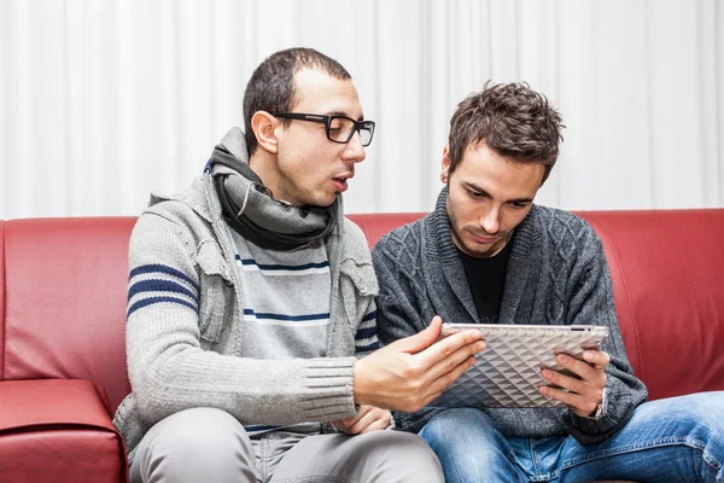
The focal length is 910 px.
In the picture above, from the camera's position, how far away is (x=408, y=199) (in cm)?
251

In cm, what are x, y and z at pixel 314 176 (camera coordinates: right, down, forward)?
(-9, -12, 170)

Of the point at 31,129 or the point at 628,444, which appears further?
the point at 31,129

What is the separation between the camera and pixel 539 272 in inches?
71.1

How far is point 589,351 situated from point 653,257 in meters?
0.81

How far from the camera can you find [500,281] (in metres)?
1.82

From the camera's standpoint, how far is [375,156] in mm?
2480

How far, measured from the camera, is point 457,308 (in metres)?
1.78

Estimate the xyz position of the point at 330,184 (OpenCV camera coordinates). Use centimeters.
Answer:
(-6, -11, 171)

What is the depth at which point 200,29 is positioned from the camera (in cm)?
233

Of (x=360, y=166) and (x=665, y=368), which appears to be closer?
(x=665, y=368)

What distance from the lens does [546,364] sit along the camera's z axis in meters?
1.47

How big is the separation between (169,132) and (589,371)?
4.22 ft

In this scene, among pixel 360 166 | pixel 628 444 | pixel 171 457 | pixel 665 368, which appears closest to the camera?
pixel 171 457

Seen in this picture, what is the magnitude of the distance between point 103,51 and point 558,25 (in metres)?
1.29

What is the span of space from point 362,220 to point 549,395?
0.74 metres

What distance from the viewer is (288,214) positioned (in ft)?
5.37

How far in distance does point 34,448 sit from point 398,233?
34.1 inches

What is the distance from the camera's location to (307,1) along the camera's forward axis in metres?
2.43

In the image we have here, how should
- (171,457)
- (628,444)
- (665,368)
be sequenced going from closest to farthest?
(171,457)
(628,444)
(665,368)

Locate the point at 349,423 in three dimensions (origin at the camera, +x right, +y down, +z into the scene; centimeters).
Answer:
(-2, 29, 147)

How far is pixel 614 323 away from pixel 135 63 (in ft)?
4.34

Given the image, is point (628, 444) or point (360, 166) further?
point (360, 166)
